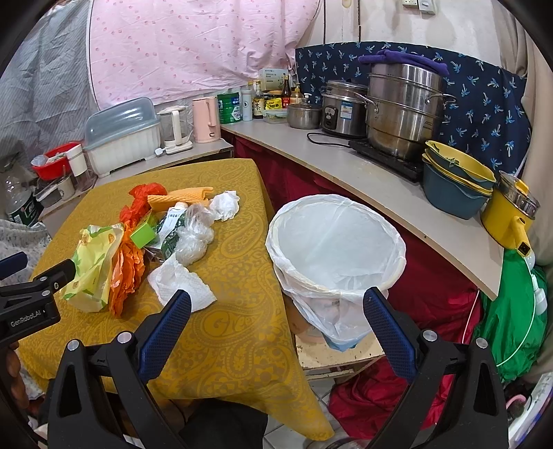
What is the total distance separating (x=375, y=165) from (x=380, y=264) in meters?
0.375

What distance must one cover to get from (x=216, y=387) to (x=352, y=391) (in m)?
0.726

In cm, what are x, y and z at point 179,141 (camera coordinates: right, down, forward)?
(-47.6, -43.7, 89.2)

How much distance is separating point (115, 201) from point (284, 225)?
1.778ft

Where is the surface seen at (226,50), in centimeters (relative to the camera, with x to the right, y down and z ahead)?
(-29.6, -104.9, 88.1)

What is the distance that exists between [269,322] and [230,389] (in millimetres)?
106

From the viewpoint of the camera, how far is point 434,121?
1.507 ft

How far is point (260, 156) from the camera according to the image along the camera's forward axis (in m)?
0.924

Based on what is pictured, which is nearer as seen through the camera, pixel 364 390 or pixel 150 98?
pixel 364 390

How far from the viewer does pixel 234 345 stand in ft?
0.790

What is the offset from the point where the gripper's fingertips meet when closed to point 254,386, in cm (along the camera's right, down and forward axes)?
(-2.9, 14.8, 7.7)

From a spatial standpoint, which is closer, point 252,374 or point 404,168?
point 252,374

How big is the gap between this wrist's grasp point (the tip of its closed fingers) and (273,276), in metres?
0.208

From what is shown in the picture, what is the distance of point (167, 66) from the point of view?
2.508 feet

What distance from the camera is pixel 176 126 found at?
2.703 ft

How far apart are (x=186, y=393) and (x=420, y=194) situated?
669mm

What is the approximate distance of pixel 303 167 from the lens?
68.2cm

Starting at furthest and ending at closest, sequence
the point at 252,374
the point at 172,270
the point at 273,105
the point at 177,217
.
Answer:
the point at 273,105 → the point at 177,217 → the point at 172,270 → the point at 252,374

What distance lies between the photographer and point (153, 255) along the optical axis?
0.333 m

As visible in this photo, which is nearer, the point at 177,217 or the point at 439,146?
the point at 177,217

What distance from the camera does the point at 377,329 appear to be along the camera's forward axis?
3.48 inches

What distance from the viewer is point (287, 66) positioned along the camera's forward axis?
116.2 centimetres

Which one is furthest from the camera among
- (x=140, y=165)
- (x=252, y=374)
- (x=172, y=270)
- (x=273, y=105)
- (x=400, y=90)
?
(x=273, y=105)

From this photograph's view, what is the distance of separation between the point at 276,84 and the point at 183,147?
78.1cm

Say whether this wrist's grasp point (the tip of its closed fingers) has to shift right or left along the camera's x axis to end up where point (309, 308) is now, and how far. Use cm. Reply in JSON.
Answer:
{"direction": "right", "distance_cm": 5.0}

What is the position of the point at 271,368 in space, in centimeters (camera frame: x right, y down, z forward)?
(-0.8, 16.4, 22.0)

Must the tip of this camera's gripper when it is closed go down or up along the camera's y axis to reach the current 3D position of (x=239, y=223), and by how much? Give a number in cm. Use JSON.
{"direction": "up", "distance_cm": 5.4}
